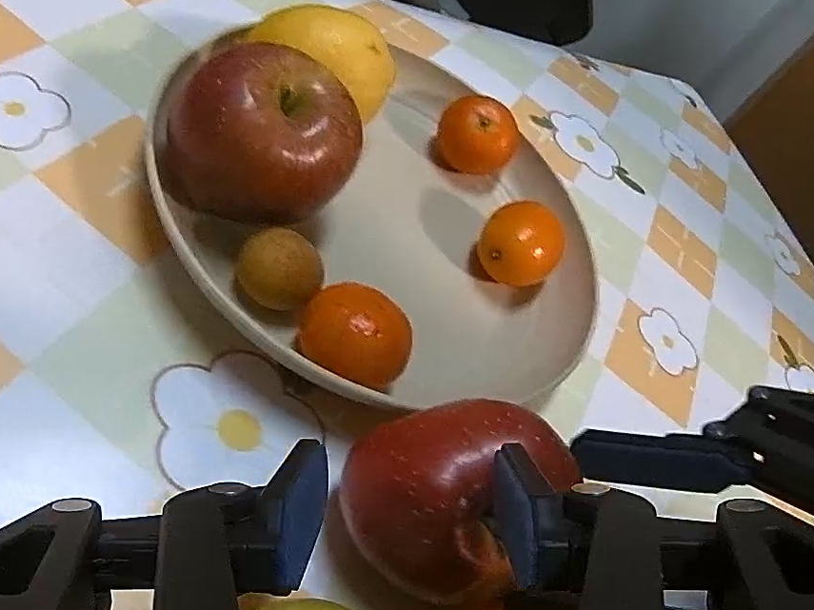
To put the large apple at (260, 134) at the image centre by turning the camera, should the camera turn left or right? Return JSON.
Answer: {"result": "left"}
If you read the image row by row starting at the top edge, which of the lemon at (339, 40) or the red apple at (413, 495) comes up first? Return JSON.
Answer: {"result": "the lemon"}
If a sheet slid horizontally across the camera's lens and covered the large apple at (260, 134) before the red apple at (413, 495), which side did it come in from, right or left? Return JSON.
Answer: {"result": "left"}
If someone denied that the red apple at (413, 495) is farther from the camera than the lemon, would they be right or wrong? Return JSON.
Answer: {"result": "right"}
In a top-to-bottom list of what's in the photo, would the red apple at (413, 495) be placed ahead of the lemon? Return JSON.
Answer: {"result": "no"}
